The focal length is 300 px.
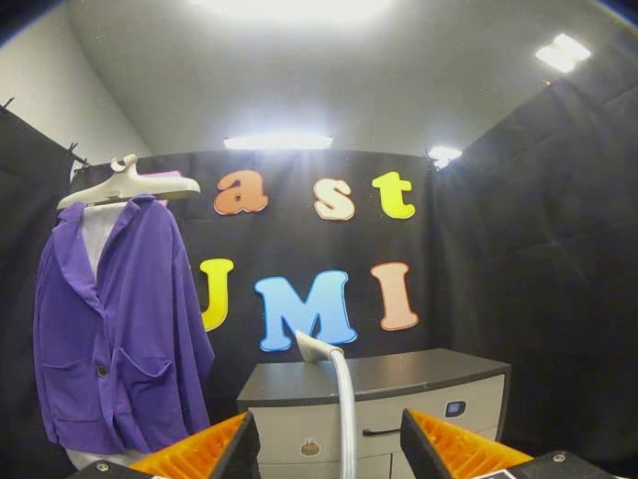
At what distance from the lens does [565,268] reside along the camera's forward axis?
59.6cm

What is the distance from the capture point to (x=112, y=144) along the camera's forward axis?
2382 millimetres

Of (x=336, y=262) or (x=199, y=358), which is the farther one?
(x=336, y=262)

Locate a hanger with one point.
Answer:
[129, 186]

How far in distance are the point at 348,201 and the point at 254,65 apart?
200.2cm

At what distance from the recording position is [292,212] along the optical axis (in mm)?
1188

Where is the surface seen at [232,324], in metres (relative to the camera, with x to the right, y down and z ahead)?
(-0.300, 0.324, 0.965)

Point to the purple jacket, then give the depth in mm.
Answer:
(118,332), 399 mm

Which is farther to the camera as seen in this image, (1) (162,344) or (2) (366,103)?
(2) (366,103)

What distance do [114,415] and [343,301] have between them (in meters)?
0.854

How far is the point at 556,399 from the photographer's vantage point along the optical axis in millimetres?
502

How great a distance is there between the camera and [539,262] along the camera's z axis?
69.6cm

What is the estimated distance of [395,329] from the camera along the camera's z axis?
1039 millimetres

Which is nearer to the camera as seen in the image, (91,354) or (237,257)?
(91,354)

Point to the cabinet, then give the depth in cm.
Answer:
(371, 460), 37.8 cm

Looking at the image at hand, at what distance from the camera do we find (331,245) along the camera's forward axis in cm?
114.6

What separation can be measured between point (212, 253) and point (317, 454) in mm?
870

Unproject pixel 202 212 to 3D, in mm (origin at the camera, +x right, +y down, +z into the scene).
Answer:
(-457, -133, 1127)

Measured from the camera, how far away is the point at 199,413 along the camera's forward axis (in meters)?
0.401

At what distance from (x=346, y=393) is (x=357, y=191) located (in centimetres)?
101.9
